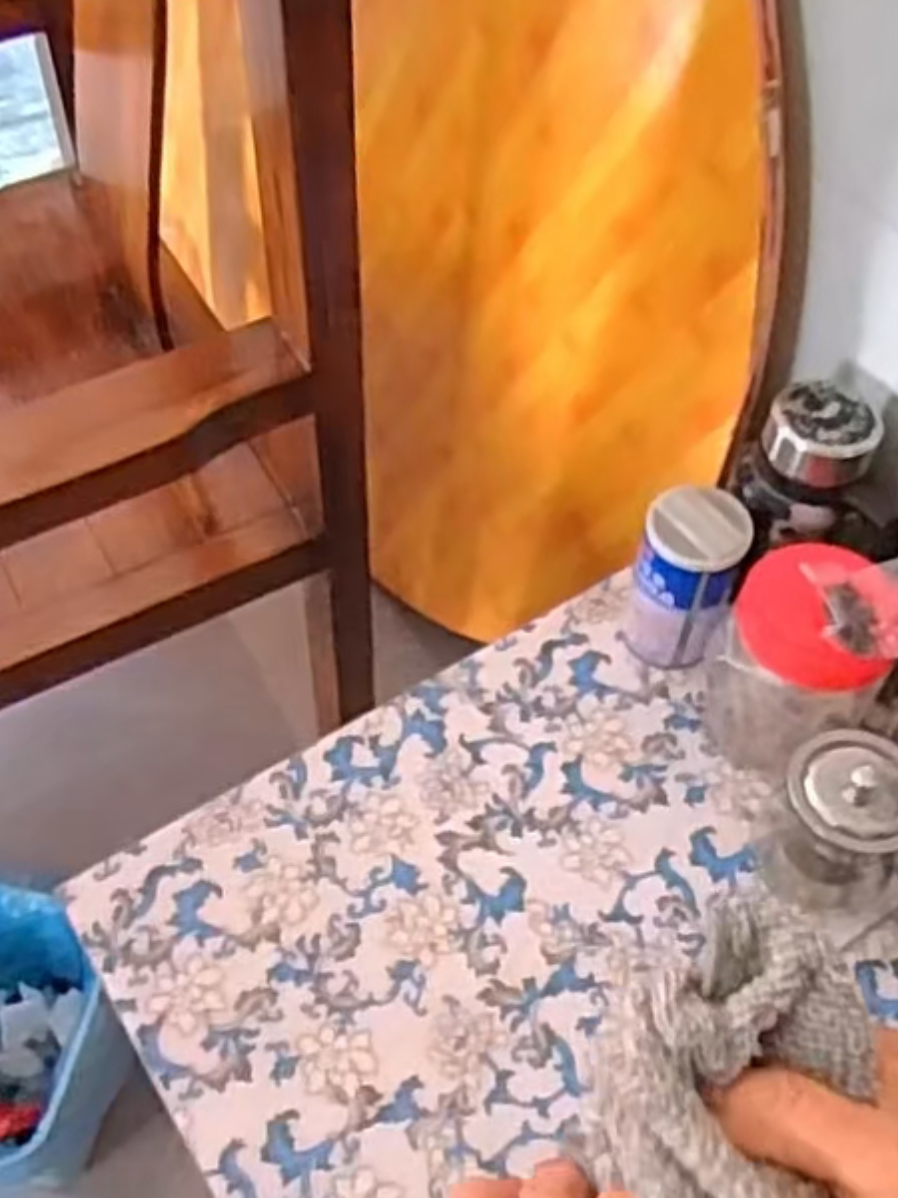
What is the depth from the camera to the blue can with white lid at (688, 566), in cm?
79.6
